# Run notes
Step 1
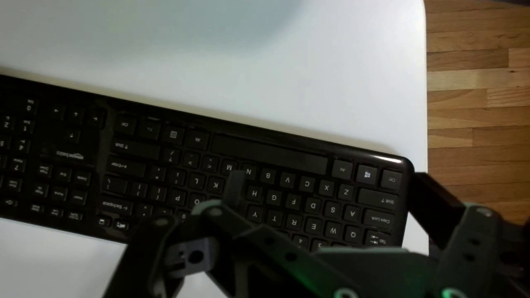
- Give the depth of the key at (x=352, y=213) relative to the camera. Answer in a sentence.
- The depth of the key at (x=352, y=213) is 28.8cm.
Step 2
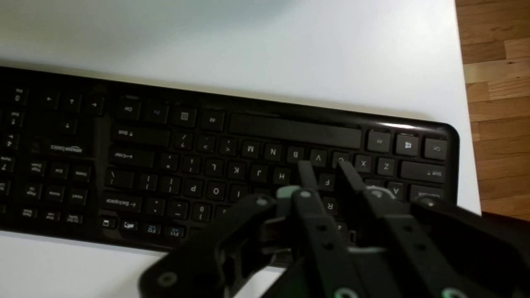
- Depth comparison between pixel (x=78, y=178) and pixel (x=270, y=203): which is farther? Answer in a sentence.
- Comparing how far pixel (x=78, y=178) and pixel (x=270, y=203) are from the camera, the farther is pixel (x=78, y=178).
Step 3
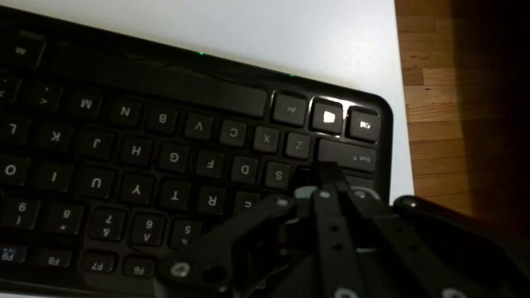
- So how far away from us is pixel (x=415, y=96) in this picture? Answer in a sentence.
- Measured from the camera, pixel (x=415, y=96) is 101.0cm away.
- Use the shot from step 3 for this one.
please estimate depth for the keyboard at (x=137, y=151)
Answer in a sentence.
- The photo places the keyboard at (x=137, y=151) at a depth of 15.8cm.
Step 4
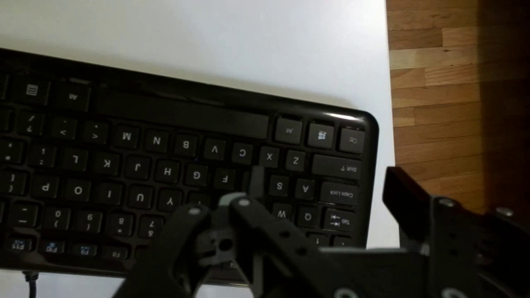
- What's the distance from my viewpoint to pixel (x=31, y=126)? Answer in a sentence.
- From the lens, pixel (x=31, y=126) is about 19.1cm away.
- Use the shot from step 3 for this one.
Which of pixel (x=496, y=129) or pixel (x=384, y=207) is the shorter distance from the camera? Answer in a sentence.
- In the depth comparison of pixel (x=496, y=129) and pixel (x=384, y=207), the closer one is pixel (x=384, y=207).
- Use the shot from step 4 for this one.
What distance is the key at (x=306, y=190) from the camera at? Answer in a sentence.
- The camera sees the key at (x=306, y=190) at a depth of 21.4cm.
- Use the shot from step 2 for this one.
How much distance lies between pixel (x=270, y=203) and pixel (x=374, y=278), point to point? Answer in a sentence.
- The direct distance between pixel (x=270, y=203) and pixel (x=374, y=278) works out to 4.8cm.
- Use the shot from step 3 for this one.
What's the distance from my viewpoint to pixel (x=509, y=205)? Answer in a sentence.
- The distance between the lens and pixel (x=509, y=205) is 104.6cm.
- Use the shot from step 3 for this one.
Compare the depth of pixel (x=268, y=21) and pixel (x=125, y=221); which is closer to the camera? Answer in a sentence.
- Of pixel (x=268, y=21) and pixel (x=125, y=221), the camera is closer to pixel (x=125, y=221).
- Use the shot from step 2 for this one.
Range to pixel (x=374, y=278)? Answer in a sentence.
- Pixel (x=374, y=278) sits 8.5cm from the camera.
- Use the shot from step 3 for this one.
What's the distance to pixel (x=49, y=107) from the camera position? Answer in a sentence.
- The estimated depth of pixel (x=49, y=107) from the camera is 15.2cm.
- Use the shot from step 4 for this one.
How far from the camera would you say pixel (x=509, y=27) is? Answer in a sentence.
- Pixel (x=509, y=27) appears at a camera distance of 101.5cm.
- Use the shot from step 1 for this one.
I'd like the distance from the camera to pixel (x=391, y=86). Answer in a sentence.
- The depth at pixel (x=391, y=86) is 30.1cm.
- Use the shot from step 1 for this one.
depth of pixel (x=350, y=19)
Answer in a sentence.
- The estimated depth of pixel (x=350, y=19) from the camera is 30.0cm.
